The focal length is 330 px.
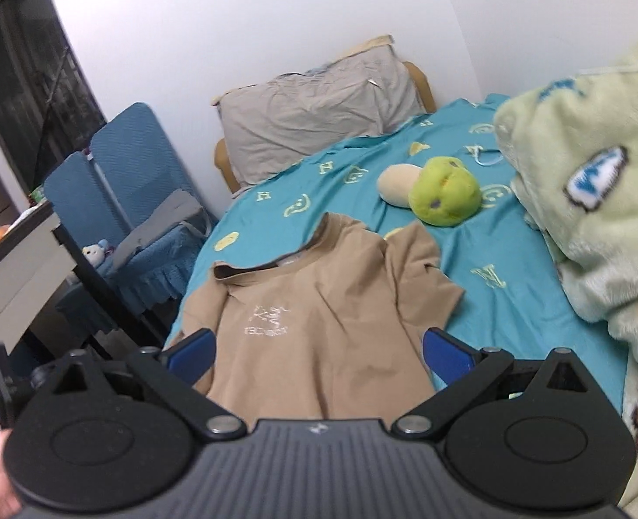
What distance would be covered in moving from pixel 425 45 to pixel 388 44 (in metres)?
0.202

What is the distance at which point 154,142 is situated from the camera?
4.107ft

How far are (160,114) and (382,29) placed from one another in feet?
3.290

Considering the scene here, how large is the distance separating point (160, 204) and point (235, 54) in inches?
29.47

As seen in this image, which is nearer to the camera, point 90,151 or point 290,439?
point 290,439

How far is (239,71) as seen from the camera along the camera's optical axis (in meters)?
1.121

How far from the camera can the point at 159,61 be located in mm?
1078

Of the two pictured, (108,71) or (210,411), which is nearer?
(210,411)

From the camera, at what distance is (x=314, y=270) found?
19.36 inches

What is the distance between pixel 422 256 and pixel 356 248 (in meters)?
0.100

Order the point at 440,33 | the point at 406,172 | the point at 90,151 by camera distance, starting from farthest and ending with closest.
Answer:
the point at 90,151
the point at 440,33
the point at 406,172

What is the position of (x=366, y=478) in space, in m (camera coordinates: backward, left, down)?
(-0.044, -0.008, 0.035)

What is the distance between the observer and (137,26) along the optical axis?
38.39 inches

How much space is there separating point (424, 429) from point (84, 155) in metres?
1.775

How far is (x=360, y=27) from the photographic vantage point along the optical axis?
1.027m

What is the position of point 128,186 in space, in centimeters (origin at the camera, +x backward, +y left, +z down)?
(-130.5, 89.2, -34.1)

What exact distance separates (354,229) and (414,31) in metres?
1.046

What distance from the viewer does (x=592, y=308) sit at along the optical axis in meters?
0.226

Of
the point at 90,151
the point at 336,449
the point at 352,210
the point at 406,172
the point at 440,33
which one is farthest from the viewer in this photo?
the point at 90,151

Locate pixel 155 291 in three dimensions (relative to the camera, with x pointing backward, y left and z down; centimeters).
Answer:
(-114.4, 63.2, 12.6)

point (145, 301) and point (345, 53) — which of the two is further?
point (145, 301)

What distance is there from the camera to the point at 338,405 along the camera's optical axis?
309mm

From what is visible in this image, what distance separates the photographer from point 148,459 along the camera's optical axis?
1.66 inches
